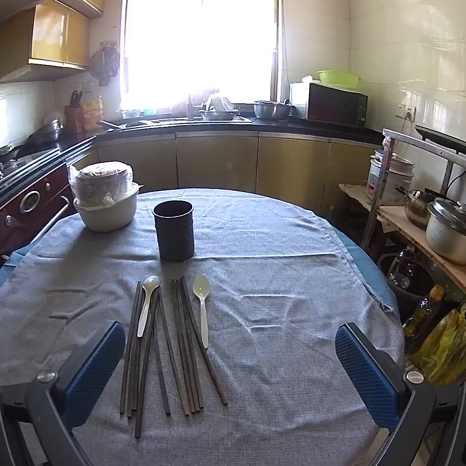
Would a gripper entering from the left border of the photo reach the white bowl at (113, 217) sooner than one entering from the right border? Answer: Yes.
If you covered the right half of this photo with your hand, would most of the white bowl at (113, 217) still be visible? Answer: Yes.
